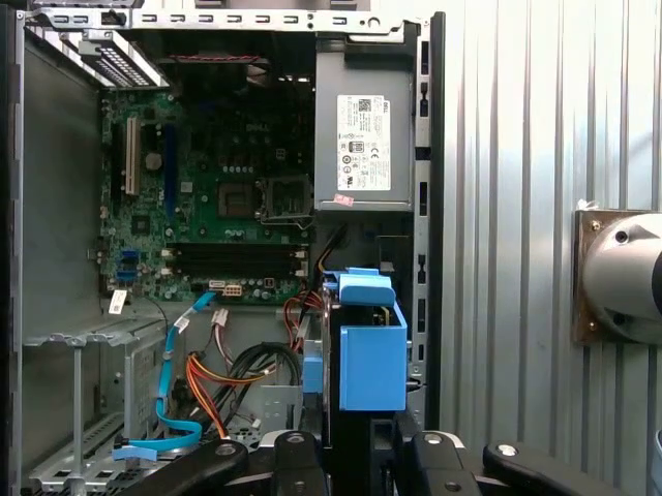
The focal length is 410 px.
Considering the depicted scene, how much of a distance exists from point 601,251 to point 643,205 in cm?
9.7

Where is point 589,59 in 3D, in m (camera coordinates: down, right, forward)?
(-0.237, 0.315, 0.494)

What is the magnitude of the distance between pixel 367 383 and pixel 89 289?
0.436 meters

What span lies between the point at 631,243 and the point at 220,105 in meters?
0.483

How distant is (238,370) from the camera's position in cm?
43.0

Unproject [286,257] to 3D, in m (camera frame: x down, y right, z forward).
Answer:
(0.005, -0.051, 0.464)

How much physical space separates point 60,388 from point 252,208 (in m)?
0.268

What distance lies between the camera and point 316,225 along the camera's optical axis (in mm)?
473

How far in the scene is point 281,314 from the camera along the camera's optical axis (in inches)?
18.65

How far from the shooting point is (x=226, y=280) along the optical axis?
1.525 ft

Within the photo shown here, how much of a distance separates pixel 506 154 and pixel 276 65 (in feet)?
0.965

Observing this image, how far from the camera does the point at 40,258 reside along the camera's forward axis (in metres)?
0.372

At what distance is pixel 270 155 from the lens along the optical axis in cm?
46.5

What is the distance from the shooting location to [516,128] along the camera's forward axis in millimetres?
491

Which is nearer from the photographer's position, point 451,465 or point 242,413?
point 451,465

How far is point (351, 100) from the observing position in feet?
1.082

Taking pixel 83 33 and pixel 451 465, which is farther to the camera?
pixel 83 33

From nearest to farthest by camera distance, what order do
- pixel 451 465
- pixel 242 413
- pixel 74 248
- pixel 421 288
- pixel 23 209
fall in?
pixel 451 465 < pixel 421 288 < pixel 23 209 < pixel 74 248 < pixel 242 413

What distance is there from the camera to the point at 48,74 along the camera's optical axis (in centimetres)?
38.1

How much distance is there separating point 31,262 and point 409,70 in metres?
0.365

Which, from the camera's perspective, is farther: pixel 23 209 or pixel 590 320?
pixel 590 320

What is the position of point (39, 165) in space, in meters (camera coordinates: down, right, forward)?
(-0.081, -0.267, 0.371)

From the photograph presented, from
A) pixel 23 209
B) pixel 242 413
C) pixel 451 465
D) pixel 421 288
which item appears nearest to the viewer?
pixel 451 465
